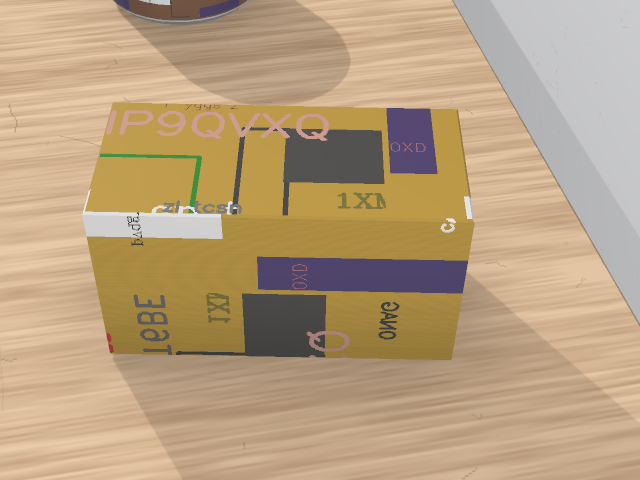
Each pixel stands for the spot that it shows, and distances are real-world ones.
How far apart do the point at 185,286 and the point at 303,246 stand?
1.80 inches

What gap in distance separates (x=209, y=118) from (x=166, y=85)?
0.146 m

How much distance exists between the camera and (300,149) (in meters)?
0.348

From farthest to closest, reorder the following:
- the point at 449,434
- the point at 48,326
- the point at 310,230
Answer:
1. the point at 48,326
2. the point at 449,434
3. the point at 310,230

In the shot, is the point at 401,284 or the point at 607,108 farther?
the point at 607,108

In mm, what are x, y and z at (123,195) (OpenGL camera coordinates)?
(-65, 15, -329)

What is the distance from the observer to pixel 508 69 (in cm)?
62.2

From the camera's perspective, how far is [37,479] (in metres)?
0.333

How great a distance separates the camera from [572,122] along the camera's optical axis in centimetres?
53.9

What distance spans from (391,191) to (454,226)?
0.080 feet

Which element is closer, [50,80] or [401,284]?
[401,284]

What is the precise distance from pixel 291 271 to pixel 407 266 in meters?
0.039

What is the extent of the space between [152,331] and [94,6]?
0.255m

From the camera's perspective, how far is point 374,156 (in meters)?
0.346

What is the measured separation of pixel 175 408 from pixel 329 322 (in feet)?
0.206

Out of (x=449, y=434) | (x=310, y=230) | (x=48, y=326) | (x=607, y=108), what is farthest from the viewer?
(x=607, y=108)

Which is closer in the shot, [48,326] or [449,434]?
[449,434]

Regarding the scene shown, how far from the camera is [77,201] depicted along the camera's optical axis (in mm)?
434

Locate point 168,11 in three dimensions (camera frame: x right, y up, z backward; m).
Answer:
(-0.080, 0.121, -0.528)

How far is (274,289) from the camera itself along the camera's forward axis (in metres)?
0.347

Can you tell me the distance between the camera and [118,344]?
1.208 feet

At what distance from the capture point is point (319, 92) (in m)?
0.495

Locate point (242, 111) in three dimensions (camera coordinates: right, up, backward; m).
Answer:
(-0.028, 0.047, -0.364)
